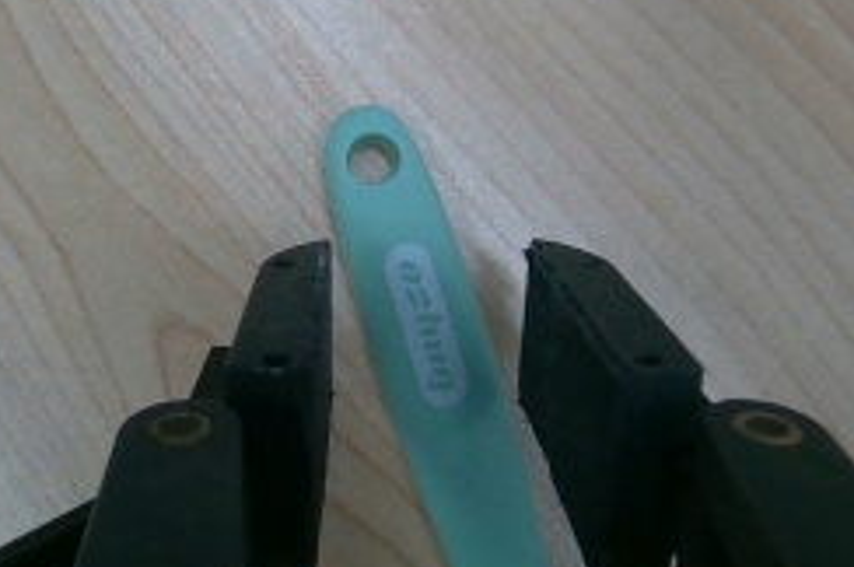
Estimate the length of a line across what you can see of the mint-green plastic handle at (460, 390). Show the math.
True size ≈ 1.7 cm
Edge pixels: (393, 413), (499, 378)
Size in pixels = sqrt((499 - 393)^2 + (413 - 378)^2) = 112 px
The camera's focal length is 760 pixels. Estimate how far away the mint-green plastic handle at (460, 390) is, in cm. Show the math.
Distance = focal length * true size / size in pixels = 760 * 1.7 / 112 = 11.5 cm
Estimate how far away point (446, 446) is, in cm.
11.6
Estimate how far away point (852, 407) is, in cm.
12.1
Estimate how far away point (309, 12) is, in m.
0.12
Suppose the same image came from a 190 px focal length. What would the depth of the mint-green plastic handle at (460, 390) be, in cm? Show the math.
Distance = focal length * true size / size in pixels = 190 * 1.7 / 112 = 2.9 cm
